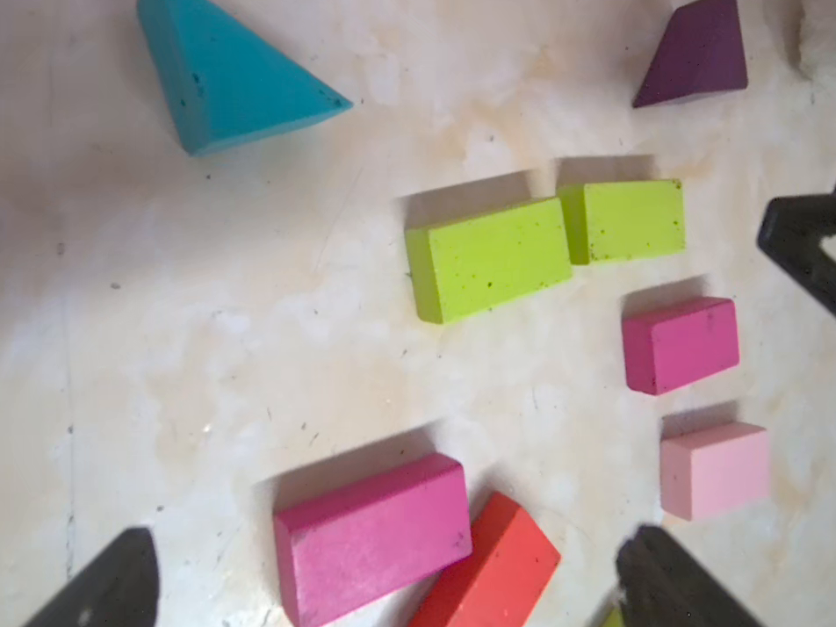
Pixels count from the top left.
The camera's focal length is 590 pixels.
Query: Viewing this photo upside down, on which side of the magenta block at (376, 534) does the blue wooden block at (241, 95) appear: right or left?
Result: right
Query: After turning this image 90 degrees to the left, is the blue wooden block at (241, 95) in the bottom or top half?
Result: bottom
